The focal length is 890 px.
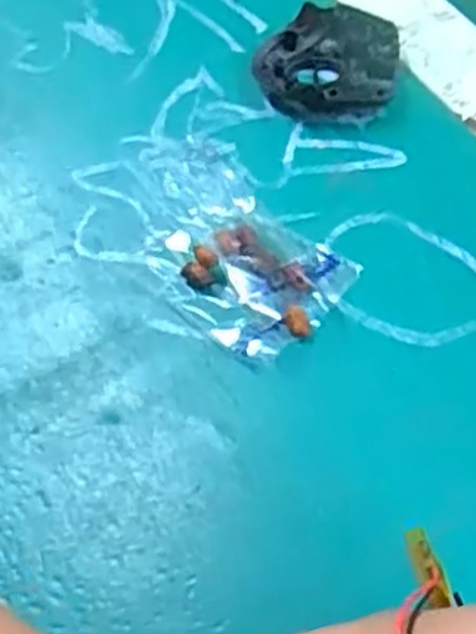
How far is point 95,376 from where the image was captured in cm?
31.9

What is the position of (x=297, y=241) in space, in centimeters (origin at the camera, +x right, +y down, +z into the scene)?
(2.3, -2.8, 33.4)

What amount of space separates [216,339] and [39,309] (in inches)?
2.76

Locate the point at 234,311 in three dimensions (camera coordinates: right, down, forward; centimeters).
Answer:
(-0.1, -0.2, 32.3)

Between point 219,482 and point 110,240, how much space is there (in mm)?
111

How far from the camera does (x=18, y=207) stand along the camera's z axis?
1.187 ft

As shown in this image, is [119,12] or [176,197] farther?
[119,12]

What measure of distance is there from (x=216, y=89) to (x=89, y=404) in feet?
0.505

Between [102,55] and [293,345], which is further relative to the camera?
[102,55]

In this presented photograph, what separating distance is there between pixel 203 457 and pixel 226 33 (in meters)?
0.205

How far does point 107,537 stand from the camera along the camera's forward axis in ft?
0.941

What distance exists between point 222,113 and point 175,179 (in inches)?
1.55

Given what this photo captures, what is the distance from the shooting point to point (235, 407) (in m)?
0.304

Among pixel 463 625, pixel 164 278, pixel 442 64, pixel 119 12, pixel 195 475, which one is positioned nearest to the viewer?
pixel 463 625

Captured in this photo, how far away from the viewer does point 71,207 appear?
360 millimetres

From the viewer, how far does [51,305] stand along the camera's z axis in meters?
0.338

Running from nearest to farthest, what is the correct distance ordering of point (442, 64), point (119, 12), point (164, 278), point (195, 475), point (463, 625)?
point (463, 625), point (195, 475), point (164, 278), point (442, 64), point (119, 12)

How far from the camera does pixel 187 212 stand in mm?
351

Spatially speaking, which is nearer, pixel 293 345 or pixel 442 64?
pixel 293 345

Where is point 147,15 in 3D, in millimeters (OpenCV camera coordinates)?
(-42, -139, 415)

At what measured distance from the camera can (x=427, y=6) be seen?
40.4 cm

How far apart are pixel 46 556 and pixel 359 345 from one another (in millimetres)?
125

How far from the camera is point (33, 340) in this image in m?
0.331
